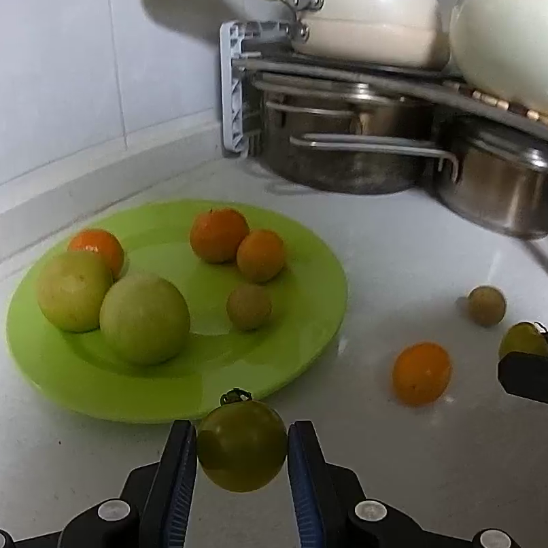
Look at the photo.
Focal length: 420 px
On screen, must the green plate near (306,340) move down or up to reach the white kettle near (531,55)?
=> Up.
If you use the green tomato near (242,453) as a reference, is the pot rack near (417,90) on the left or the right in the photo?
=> Right.
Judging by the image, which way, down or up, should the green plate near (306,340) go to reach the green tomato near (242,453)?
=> Down.
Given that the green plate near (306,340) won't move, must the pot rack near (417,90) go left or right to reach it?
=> Left.
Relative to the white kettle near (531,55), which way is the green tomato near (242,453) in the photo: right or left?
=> Left.
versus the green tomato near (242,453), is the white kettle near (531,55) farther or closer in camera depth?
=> Farther.
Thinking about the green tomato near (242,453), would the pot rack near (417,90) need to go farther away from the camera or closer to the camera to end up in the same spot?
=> Closer.
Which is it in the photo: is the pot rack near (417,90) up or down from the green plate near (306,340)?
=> Up.
